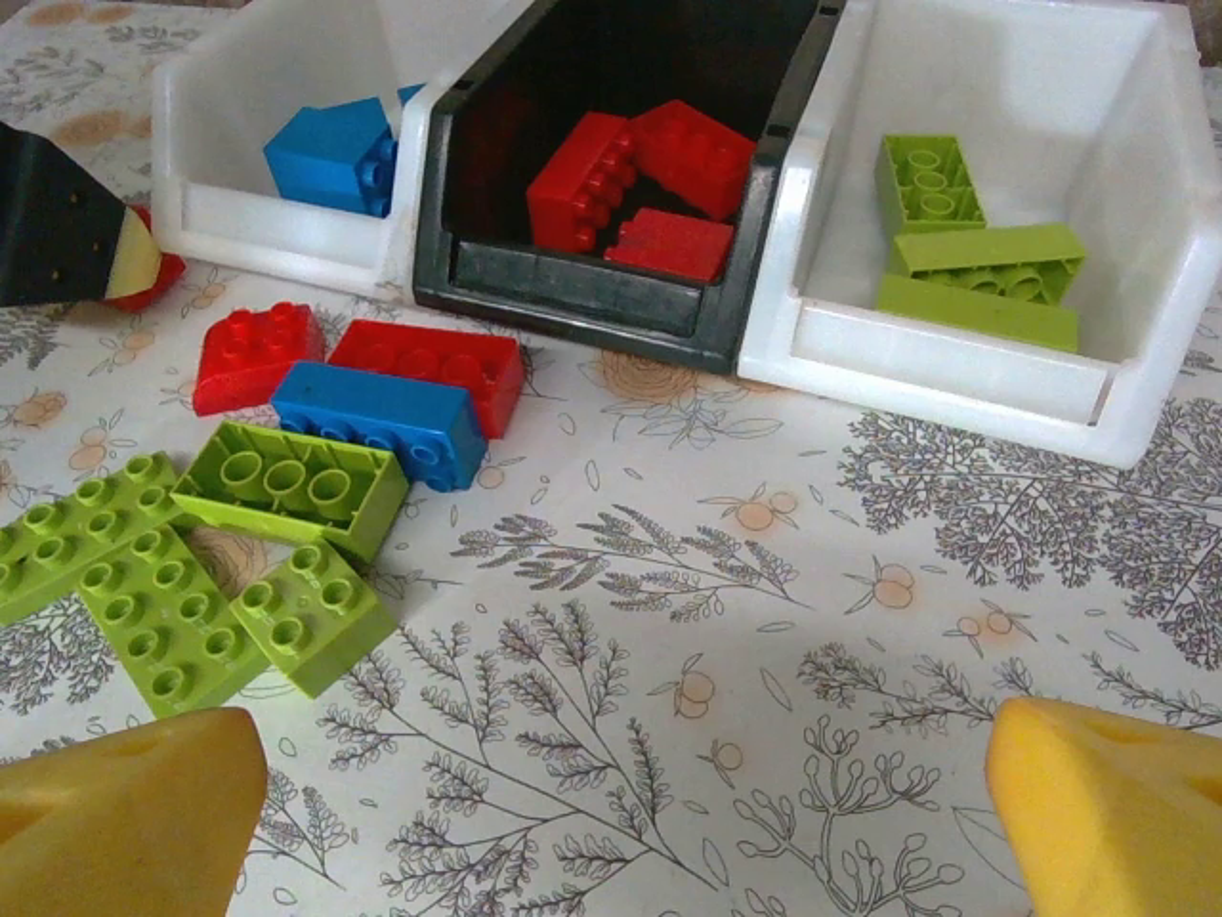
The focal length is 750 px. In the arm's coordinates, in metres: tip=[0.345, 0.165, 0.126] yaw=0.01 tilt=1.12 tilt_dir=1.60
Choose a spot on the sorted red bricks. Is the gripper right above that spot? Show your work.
Sorted red bricks: at (692, 157)
Where the gripper would land: (651, 893)
Gap right in the picture ≈ 0.032 m
Gap up in the picture ≈ 0.271 m
Picture right, in the arm's axes = (cos(yaw), sin(yaw)) = (cos(0.01), sin(0.01)) = (1.000, 0.010)
Picture up, in the arm's axes = (-sin(yaw), cos(yaw)) = (-0.010, 1.000)
Move = gap right × picture right + gap up × picture up = 0.032 × (1.000, 0.010) + 0.271 × (-0.010, 1.000) = (0.029, 0.271) m
Target = tip + move = (0.345, 0.165) + (0.029, 0.271) = (0.374, 0.436) m
Length of the move = √(0.029² + 0.271²) = 0.273 m
Lined up (within 0.02 m)? 0.273 ≥ 0.02, so no
